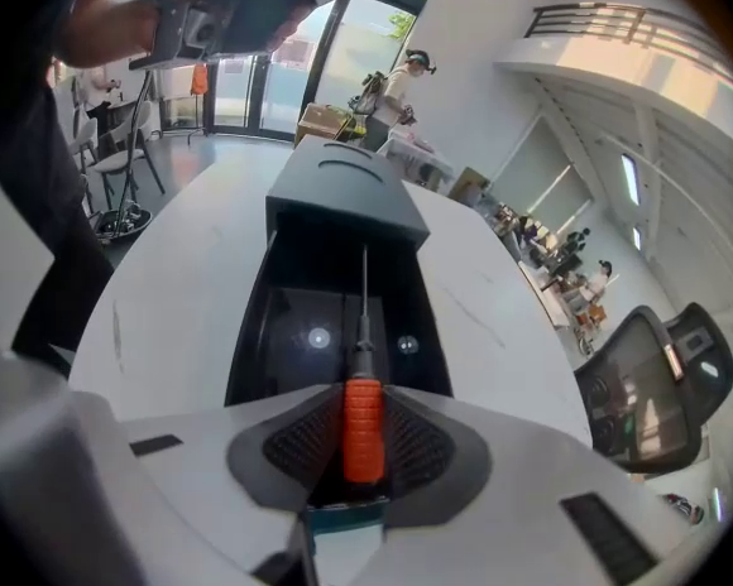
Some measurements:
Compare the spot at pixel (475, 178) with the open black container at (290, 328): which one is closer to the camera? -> the open black container at (290, 328)
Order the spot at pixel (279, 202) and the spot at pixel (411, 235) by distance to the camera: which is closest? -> the spot at pixel (279, 202)
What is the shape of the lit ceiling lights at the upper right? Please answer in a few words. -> Long, narrow strips
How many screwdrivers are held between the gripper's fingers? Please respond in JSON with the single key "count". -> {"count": 1}
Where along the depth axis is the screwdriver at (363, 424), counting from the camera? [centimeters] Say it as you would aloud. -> nine centimetres
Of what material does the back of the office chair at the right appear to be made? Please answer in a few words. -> Black mesh fabric
